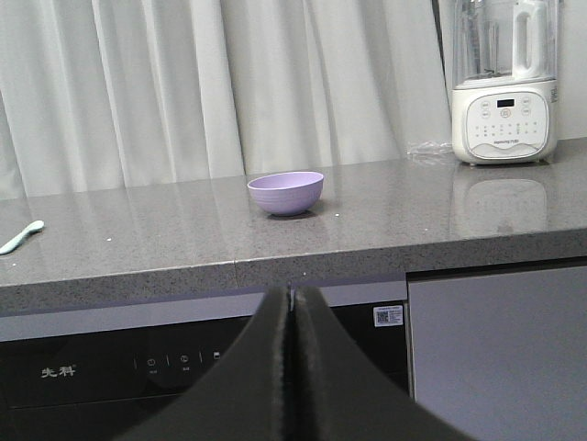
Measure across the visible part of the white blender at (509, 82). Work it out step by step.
True size ~ 24.3 cm
Edge pixels: (452, 81), (556, 83)
Size in the image = sqrt((556 - 452)**2 + (83 - 81)**2) = 104 px
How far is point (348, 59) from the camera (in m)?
1.145
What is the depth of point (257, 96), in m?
1.188
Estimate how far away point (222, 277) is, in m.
0.604
